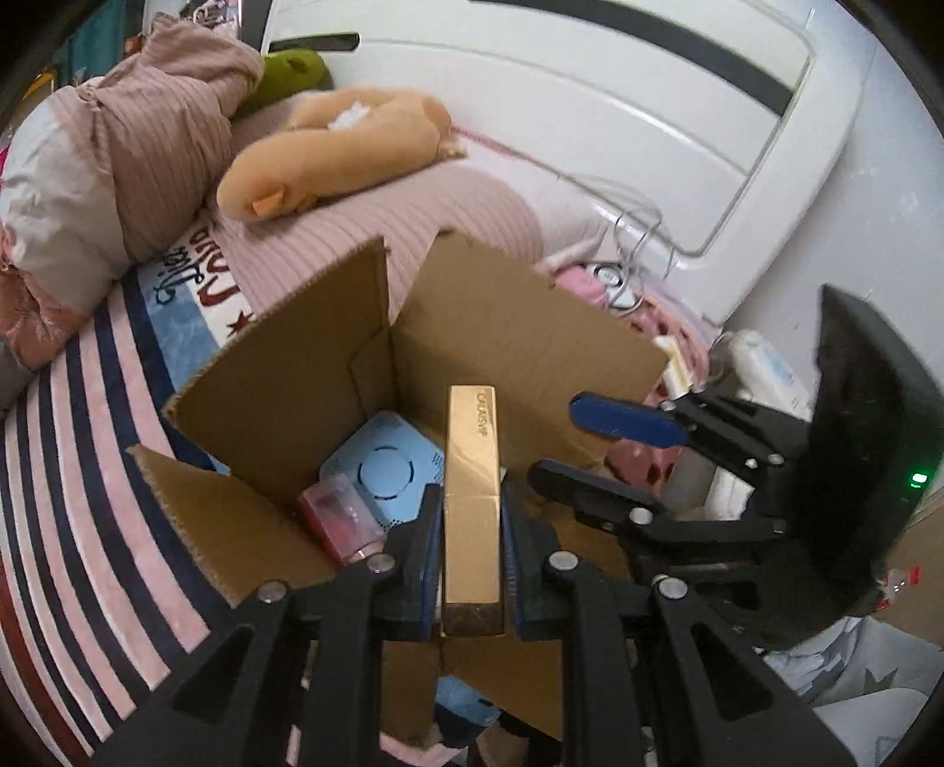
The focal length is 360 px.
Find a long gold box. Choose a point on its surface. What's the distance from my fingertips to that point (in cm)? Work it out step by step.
Where the fingertips would meet: pixel (470, 493), depth: about 13.1 cm
Long gold box: pixel (472, 489), depth: about 10.9 cm
Forward = object depth - fingertip depth = 10.9 - 13.1 = -2.2 cm
Right of the fingertips: about 0.1 cm
Down from the fingertips: about -0.7 cm
Total distance = sqrt(forward^2 + right^2 + down^2) = sqrt((-2.2)^2 + 0.1^2 + (-0.7)^2) = 2.3 cm
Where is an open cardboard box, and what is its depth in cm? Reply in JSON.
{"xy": [283, 383], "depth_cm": 16.0}
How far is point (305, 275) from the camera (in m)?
0.29
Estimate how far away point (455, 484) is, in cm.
11.0
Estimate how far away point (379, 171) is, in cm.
34.4
